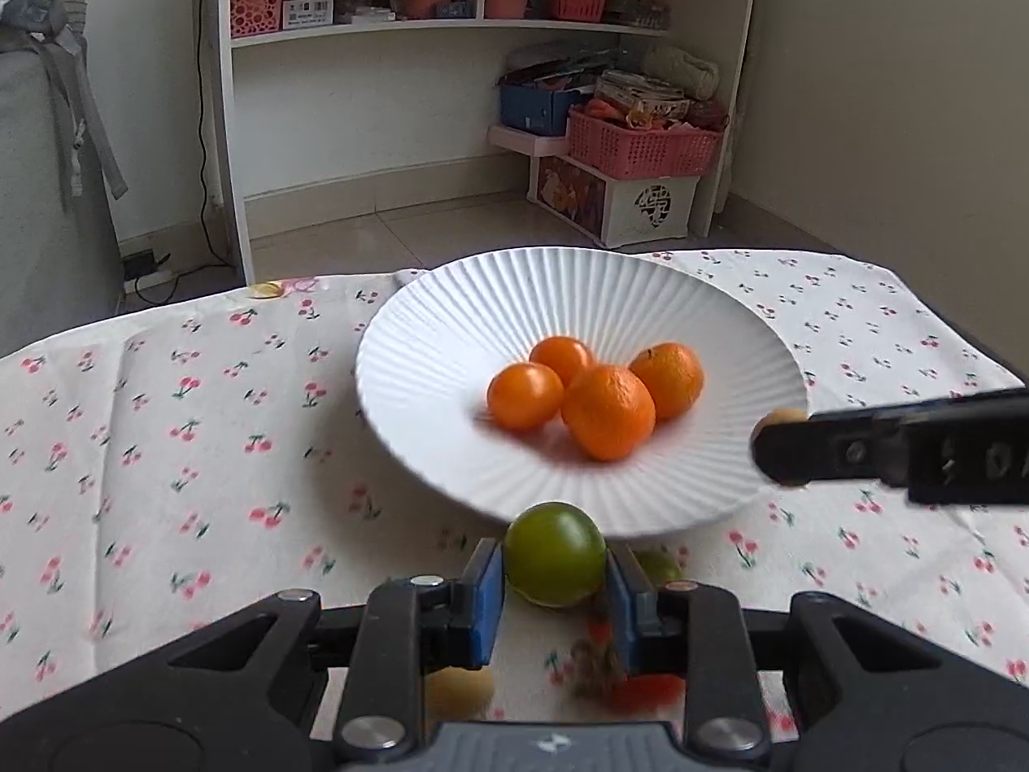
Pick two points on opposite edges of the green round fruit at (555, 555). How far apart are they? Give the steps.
True size: about 2.7 cm
Edges: (555, 502), (555, 608)
Size in pixels = 608 - 502 = 106 px
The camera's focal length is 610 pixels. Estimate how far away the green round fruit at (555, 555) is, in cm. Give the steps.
Distance from the camera = focal length * true size / size in pixels = 610 * 2.7 / 106 = 15.5 cm
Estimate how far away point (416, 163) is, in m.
1.269
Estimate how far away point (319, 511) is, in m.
0.240
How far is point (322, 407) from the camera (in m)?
0.285
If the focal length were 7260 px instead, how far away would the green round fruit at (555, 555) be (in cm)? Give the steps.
Distance from the camera = focal length * true size / size in pixels = 7260 * 2.7 / 106 = 184.9 cm
